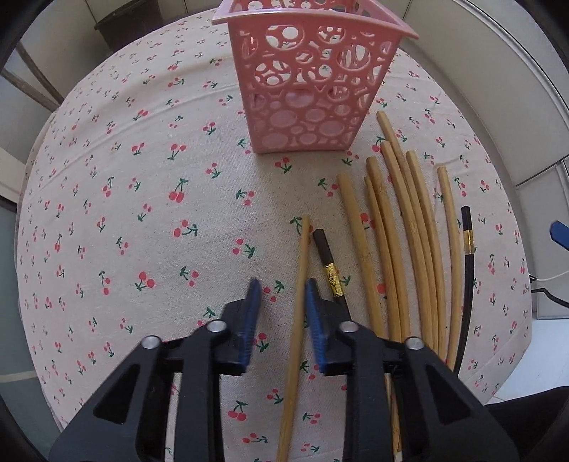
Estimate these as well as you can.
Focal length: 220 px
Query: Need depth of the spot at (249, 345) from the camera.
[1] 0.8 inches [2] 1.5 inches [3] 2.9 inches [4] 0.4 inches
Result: 3
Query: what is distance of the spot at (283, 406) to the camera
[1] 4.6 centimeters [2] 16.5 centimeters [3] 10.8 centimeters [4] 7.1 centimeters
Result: 3
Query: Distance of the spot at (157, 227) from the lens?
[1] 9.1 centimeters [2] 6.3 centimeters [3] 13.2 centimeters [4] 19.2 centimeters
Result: 3
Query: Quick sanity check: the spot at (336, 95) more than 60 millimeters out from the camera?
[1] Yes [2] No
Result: 1
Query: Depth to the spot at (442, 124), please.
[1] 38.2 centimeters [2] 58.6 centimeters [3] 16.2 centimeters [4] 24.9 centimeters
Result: 3
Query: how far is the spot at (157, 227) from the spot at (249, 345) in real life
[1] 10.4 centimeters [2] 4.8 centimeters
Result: 1
